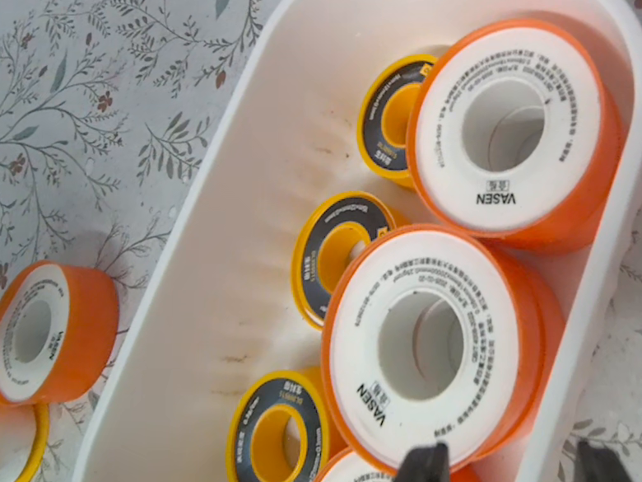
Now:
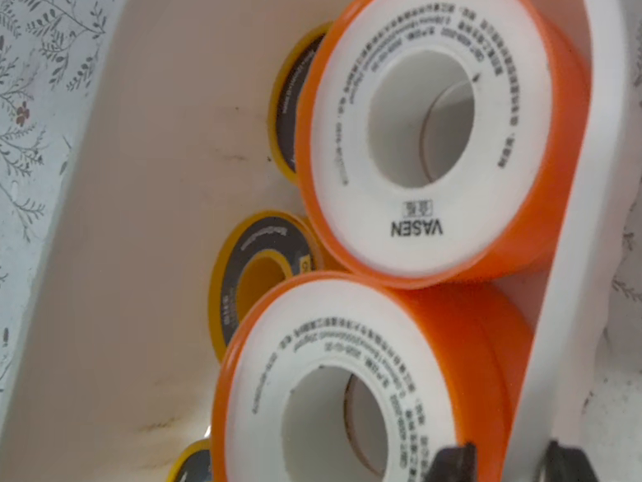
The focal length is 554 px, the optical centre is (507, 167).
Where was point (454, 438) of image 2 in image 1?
[515, 343]
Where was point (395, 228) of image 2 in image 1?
[480, 198]
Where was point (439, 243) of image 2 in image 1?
[513, 209]
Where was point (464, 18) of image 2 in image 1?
[540, 62]
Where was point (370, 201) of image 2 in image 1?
[461, 179]
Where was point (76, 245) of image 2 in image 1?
[212, 197]
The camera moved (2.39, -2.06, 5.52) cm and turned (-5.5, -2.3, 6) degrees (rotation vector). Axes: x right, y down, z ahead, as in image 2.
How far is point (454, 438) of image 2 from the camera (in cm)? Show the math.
Same point in image 1: (515, 343)
Lens distortion: small, but non-square pixels can throw off triangulation
Depth: about 11.3 cm
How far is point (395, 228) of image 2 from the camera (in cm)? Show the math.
Same point in image 1: (480, 198)
Lens distortion: small
With the camera's turn undone = (480, 198) rotated by (5.5, 2.3, -6) degrees = (503, 146)
Parallax in x = 503 - 395 = 108 px
Pixels from centre = 503 - 507 = -4 px
Depth = (focal length * move right - pixels from centre * move ahead) / parallax = (554 * 2.39 - (-4) * 5.52) / 108 = (1324.06 - (-22.08)) / 108 = 1346.14 / 108 = 12.5 cm
